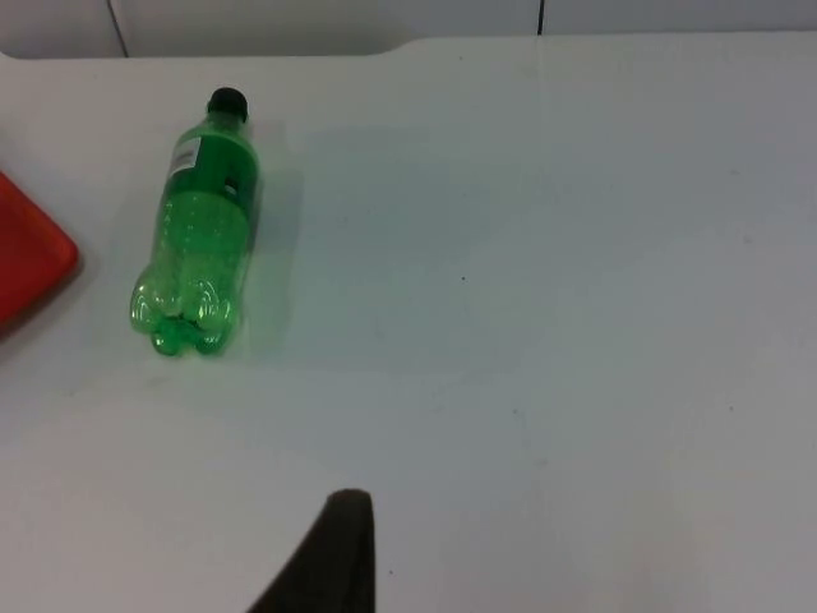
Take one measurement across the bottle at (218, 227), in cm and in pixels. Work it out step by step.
Physical size ~ 6.0 cm
Endpoints: (160, 210), (251, 237)
Apparent size = sqrt((251 - 160)**2 + (237 - 210)**2) = 95 px
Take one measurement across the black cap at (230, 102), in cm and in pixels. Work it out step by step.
Physical size ~ 2.7 cm
Endpoints: (211, 97), (246, 107)
Apparent size = sqrt((246 - 211)**2 + (107 - 97)**2) = 36 px
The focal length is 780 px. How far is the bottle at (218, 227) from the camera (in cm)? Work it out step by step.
Depth = focal length * physical size / apparent size = 780 * 6.0 / 95 = 49.3 cm
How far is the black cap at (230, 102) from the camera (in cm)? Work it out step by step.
Depth = focal length * physical size / apparent size = 780 * 2.7 / 36 = 58.5 cm
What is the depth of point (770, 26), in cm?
71.3
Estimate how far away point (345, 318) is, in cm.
51.0
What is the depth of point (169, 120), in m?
0.657
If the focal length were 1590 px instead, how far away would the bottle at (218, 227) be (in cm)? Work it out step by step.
Depth = focal length * physical size / apparent size = 1590 * 6.0 / 95 = 100.4 cm
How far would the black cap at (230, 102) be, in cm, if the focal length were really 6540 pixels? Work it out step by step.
Depth = focal length * physical size / apparent size = 6540 * 2.7 / 36 = 490.5 cm
